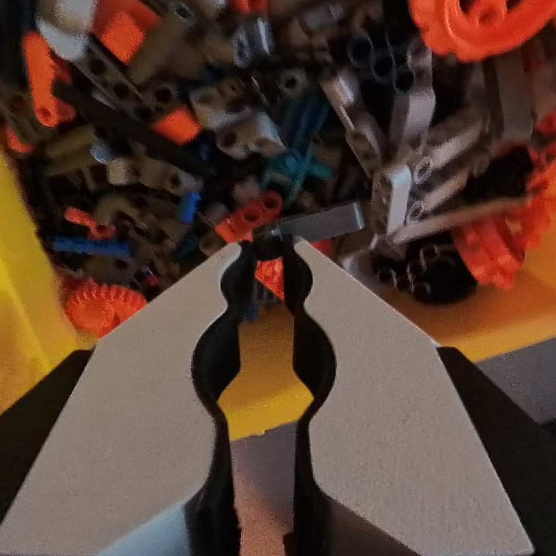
Input: Between pixel column 354, row 54 and pixel column 179, row 311, how far is it in cm? Roughly is fine. Tell me briefly.
Output: Best guess: 8 centimetres.
Input: How far does pixel column 26, row 340 sit from pixel column 223, row 131 in cm? Roughly is fine. Tell me briefly.
Output: approx 8 centimetres
Input: i need the depth for pixel column 179, row 311
[cm] Roughly is fine. Tell me briefly.
Output: Approximately 10 centimetres.
